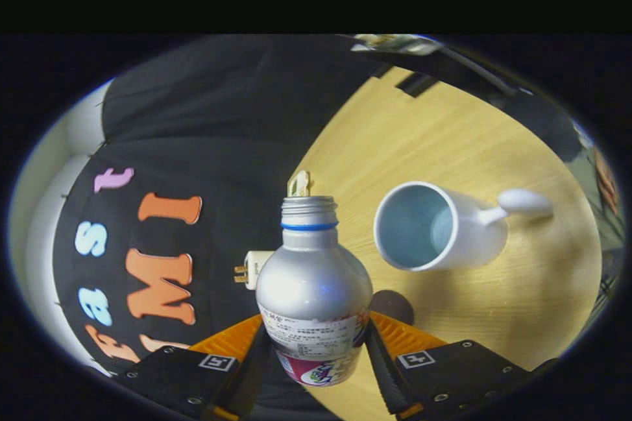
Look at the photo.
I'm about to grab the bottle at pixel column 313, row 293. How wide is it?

Just about 57 millimetres.

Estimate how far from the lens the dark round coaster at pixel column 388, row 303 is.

The dark round coaster at pixel column 388, row 303 sits about 211 millimetres away.

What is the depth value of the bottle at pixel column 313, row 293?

It's roughly 87 millimetres from the lens.

